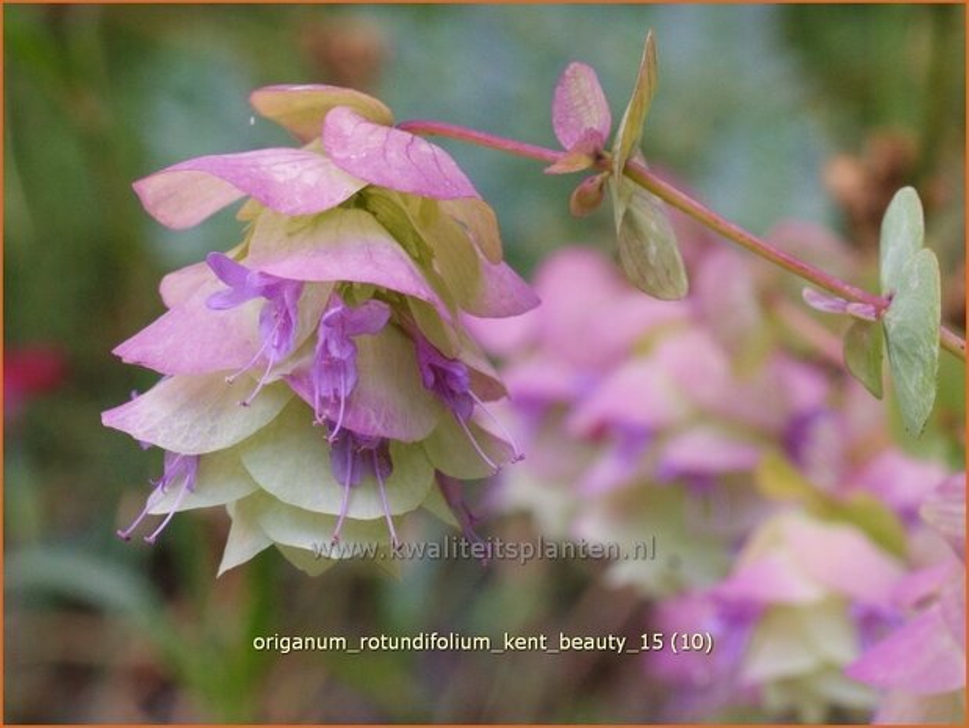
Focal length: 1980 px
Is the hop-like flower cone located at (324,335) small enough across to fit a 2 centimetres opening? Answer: no
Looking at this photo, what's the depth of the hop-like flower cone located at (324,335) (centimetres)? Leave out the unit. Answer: 17.5
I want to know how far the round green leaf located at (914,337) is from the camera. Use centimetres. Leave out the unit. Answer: 18.4
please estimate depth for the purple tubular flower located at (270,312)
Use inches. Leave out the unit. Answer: 7.0
